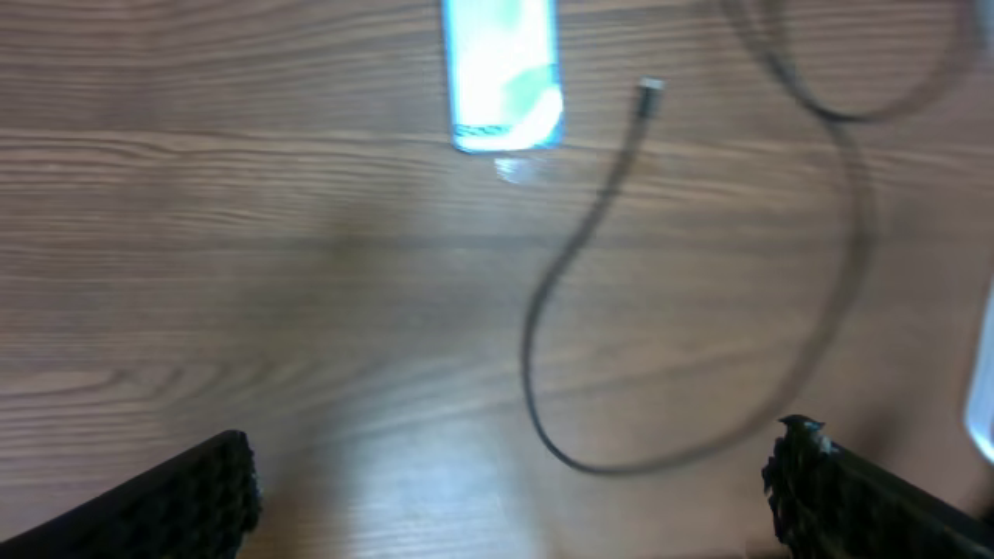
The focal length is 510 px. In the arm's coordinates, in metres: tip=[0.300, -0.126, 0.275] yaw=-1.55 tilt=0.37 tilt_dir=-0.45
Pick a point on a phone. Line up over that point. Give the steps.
Phone: at (505, 87)
Where the gripper would land: (430, 275)
Error right in the picture: about 0.052 m
Error up in the picture: about 0.135 m
Picture right, in the arm's axes = (cos(yaw), sin(yaw)) = (cos(-1.55), sin(-1.55)) = (0.021, -1.000)
Picture up, in the arm's axes = (-sin(yaw), cos(yaw)) = (1.000, 0.021)
Move = error right * picture right + error up * picture up = 0.052 * (0.021, -1.000) + 0.135 * (1.000, 0.021) = (0.136, -0.049) m
New position = tip + move = (0.300, -0.126) + (0.136, -0.049) = (0.436, -0.175) m
Length of the move = sqrt(0.136^2 + (-0.049)^2) = 0.145 m
Lined up before the move (within 0.02 m)? 0.145 >= 0.02, so no
